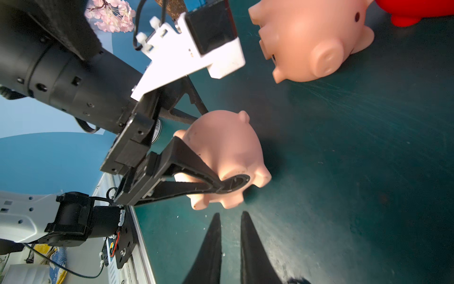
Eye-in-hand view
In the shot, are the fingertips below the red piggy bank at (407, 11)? Yes.
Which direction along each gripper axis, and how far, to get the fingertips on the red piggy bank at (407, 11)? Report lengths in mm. It's 176 millimeters right, 118 millimeters up and 128 millimeters forward.
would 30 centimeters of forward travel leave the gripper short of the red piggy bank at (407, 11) No
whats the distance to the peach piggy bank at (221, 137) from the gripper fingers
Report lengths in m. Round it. The gap is 0.09 meters.
